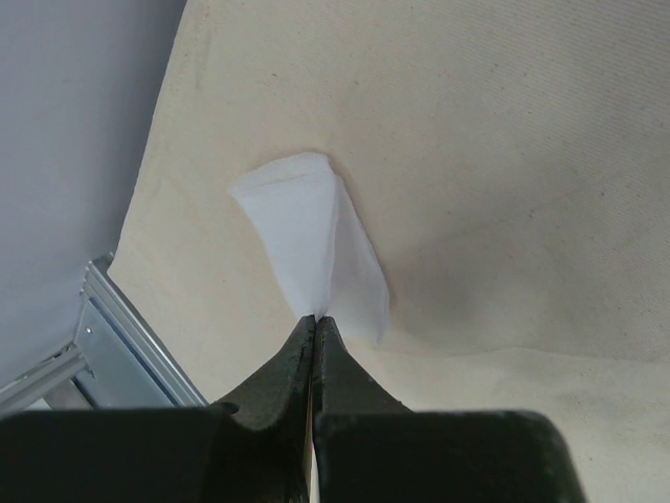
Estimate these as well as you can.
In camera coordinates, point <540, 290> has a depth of 4.5 in.
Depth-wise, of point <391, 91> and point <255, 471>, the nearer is point <255, 471>.
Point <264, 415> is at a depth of 2.7 in.
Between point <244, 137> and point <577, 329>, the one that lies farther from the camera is point <244, 137>.
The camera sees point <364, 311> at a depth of 6.2 in.
